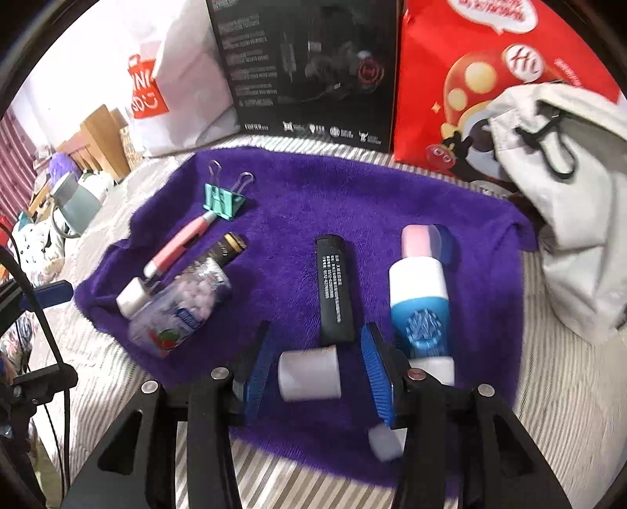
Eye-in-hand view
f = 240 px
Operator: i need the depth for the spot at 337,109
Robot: 22.3 cm.
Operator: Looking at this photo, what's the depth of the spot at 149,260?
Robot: 19.7 cm.
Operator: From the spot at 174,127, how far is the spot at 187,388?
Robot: 33.7 cm.
